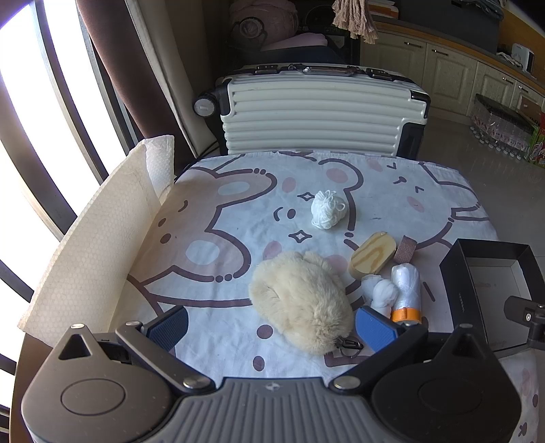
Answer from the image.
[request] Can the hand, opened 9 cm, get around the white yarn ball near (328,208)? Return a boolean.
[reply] true
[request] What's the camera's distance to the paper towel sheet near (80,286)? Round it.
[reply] 28 cm
